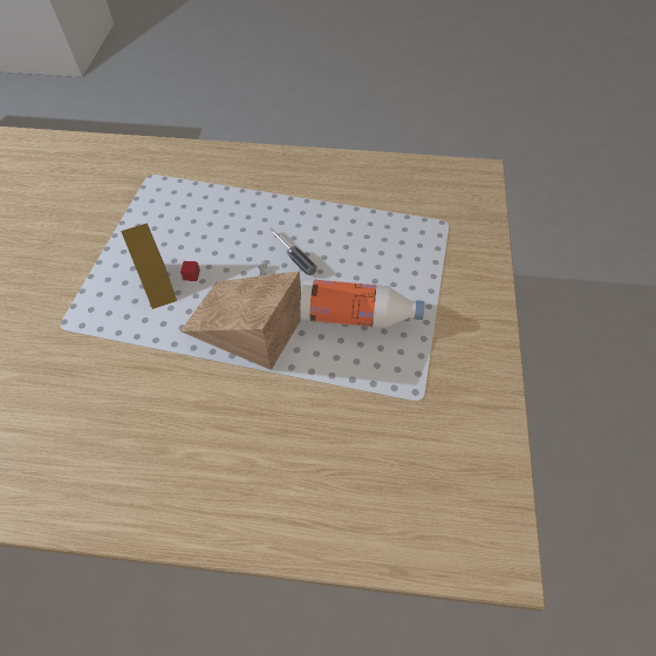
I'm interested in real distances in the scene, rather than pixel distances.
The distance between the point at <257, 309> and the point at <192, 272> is 19.1cm.
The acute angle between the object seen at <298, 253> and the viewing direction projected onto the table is 38 degrees.
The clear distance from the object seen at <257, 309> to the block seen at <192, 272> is 3.0cm.
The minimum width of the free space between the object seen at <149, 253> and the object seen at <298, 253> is 19.2cm.
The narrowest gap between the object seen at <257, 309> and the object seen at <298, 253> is 7.3cm.
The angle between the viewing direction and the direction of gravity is 32 degrees.
